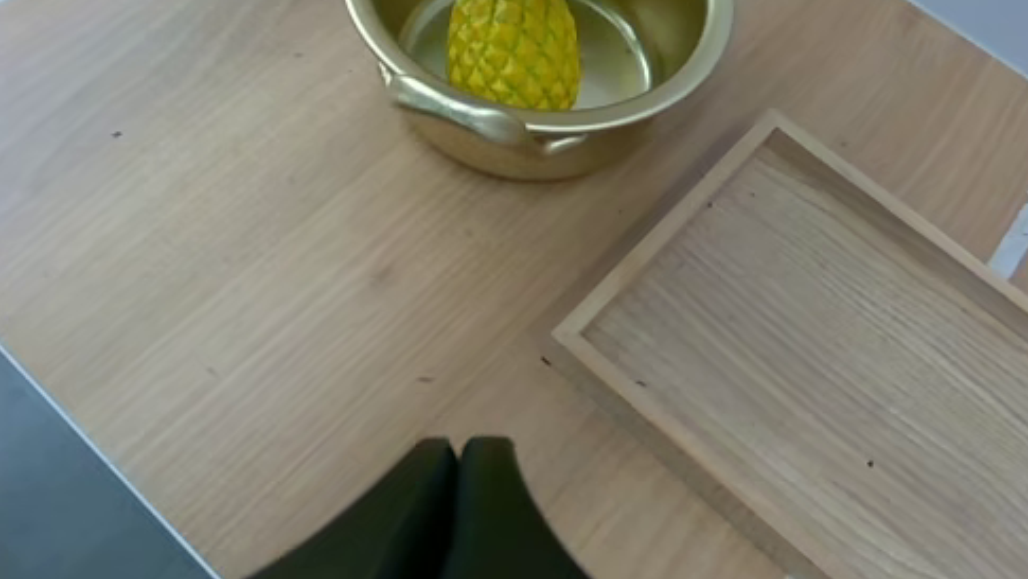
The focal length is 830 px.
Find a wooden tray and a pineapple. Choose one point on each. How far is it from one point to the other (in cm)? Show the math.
Wooden tray: pixel (1001, 507), depth: about 32.5 cm
Pineapple: pixel (511, 30), depth: about 34.1 cm
Offset across the image: about 27.6 cm
Depth offset = 34.1 - 32.5 = 1.6 cm
Distance = sqrt(offset across the image^2 + depth offset^2) = sqrt(27.6^2 + 1.6^2) = 27.6 cm
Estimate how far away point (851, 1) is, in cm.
46.2
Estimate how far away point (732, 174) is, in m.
0.373
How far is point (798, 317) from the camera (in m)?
0.353
